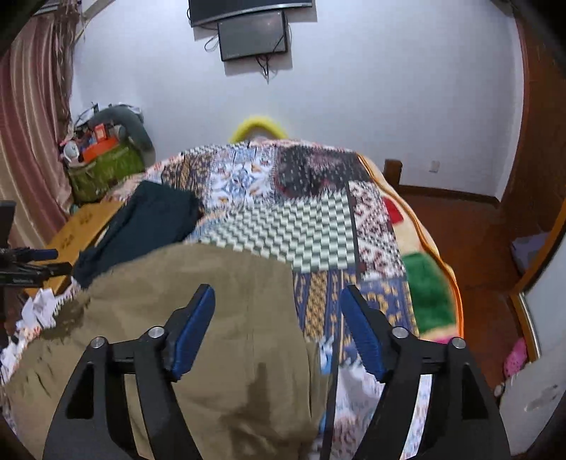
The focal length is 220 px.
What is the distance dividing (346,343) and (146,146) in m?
1.770

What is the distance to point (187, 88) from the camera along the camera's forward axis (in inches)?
44.45

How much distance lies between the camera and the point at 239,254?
0.325 m

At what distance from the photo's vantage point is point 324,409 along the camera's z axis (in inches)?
6.03

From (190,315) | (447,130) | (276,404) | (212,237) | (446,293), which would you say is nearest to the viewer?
(190,315)

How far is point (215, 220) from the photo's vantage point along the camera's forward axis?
1.530ft

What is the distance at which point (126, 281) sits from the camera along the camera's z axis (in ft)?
0.876

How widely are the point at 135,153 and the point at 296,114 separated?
49.06 inches

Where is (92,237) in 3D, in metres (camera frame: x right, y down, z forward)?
(-0.620, 0.009, 0.546)

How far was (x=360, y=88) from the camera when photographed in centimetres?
102.6

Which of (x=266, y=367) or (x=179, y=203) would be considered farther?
(x=179, y=203)

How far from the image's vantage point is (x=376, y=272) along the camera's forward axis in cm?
29.5

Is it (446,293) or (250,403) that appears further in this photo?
(446,293)

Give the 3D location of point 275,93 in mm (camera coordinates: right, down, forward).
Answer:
(-7, -856, 1129)

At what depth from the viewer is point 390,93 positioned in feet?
3.300

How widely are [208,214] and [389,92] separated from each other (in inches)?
50.55

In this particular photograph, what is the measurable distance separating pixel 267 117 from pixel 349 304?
138.0 centimetres

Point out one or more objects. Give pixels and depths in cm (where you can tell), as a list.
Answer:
- yellow hoop [260,124]
- teal pants [149,223]: 43.9 cm
